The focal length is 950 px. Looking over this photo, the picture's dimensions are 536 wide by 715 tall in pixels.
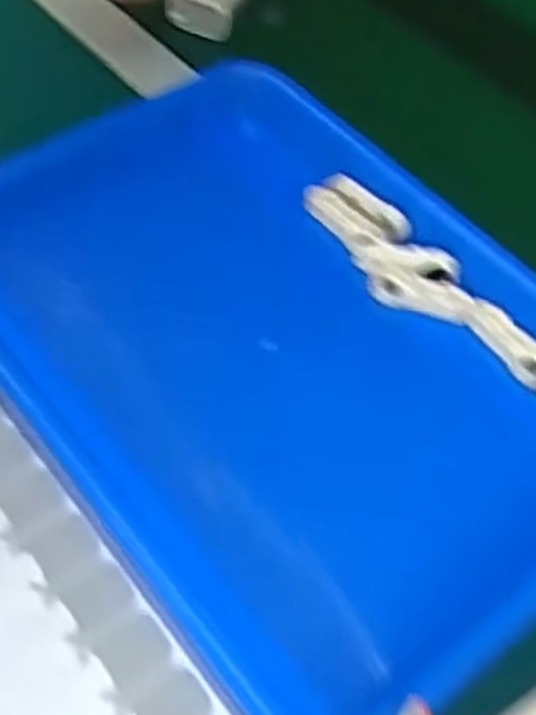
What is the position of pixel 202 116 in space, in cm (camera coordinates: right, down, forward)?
(-3.8, -13.9, 53.8)

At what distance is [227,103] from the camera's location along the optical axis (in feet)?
1.790

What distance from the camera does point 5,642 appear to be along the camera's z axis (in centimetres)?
37.1

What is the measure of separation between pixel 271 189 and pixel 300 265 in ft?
0.155

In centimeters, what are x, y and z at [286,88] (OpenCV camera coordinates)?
(1.0, -15.8, 55.1)

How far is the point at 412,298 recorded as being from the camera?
0.499 m

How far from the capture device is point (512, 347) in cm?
49.0

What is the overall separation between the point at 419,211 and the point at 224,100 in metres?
0.133

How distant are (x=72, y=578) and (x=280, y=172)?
0.847ft

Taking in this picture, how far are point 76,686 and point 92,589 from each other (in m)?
0.038

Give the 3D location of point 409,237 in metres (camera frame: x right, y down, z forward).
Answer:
(0.074, -0.064, 0.507)

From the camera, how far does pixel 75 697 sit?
36.3 centimetres

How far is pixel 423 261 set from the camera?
0.503 meters

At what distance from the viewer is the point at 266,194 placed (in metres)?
0.531

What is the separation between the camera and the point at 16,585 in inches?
15.11

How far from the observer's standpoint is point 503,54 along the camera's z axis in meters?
0.683
